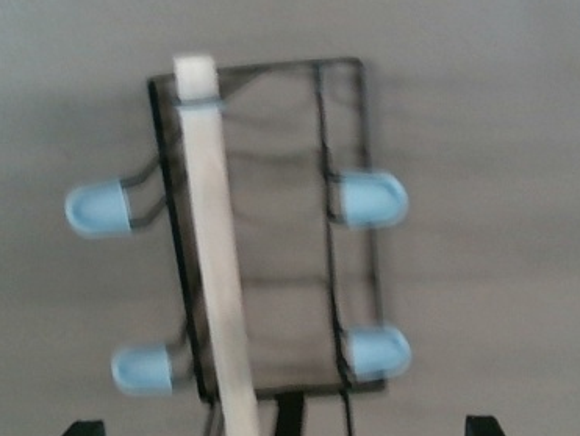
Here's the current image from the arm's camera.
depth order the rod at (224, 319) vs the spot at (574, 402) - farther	The spot at (574, 402).
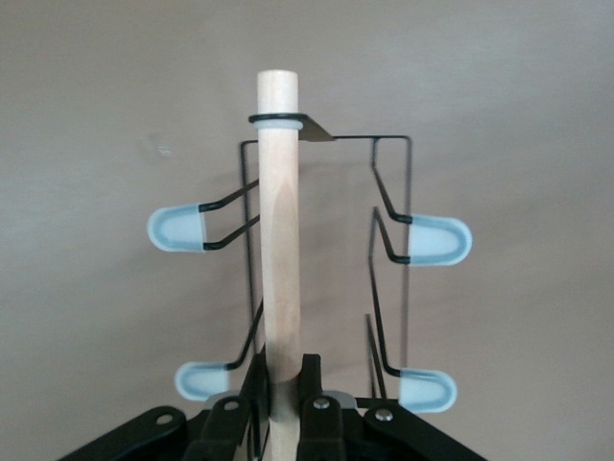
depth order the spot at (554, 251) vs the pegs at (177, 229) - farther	The spot at (554, 251).
